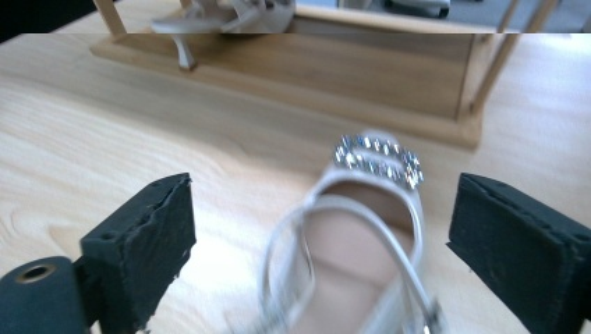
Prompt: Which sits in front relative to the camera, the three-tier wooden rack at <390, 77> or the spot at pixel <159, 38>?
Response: The three-tier wooden rack at <390, 77>

